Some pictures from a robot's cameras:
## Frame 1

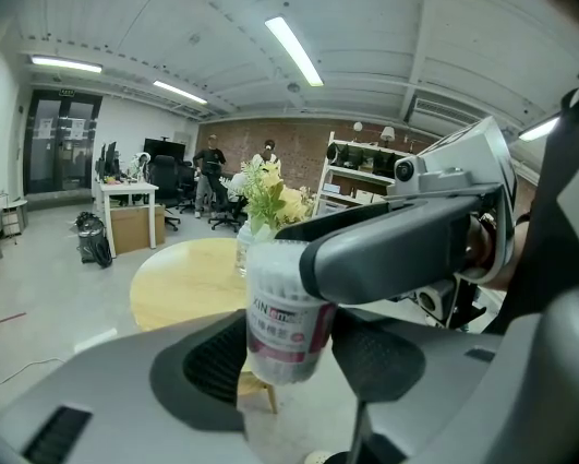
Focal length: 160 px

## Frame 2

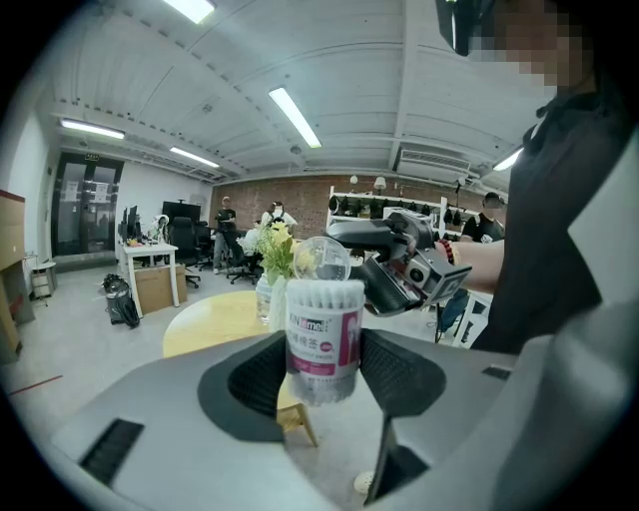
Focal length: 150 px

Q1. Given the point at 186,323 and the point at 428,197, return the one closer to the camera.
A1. the point at 186,323

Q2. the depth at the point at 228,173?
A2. 398 centimetres

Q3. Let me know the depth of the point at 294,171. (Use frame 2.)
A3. 355 centimetres

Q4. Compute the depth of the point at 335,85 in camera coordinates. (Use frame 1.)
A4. 225 centimetres

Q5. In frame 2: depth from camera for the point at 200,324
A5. 38 centimetres

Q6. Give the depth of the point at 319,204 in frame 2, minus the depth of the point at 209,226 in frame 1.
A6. 54 centimetres

